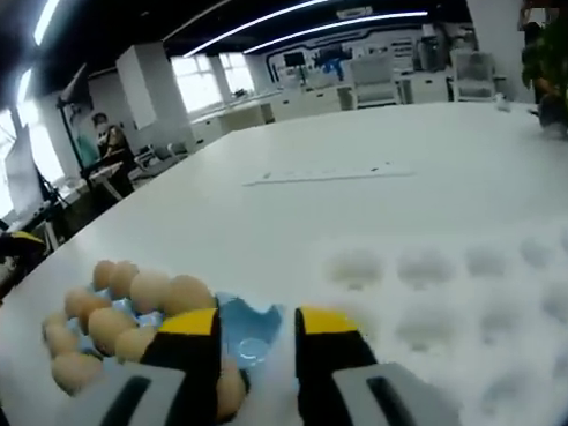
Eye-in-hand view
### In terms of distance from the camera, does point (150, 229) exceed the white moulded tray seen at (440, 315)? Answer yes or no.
Yes.

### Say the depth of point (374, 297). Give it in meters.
0.172 meters.

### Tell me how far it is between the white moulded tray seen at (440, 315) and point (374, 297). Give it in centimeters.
5.6 centimeters.

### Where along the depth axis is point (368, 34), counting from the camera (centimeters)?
520.2 centimeters.

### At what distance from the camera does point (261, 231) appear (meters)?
0.300 meters.

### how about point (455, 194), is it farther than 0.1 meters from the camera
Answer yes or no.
Yes.

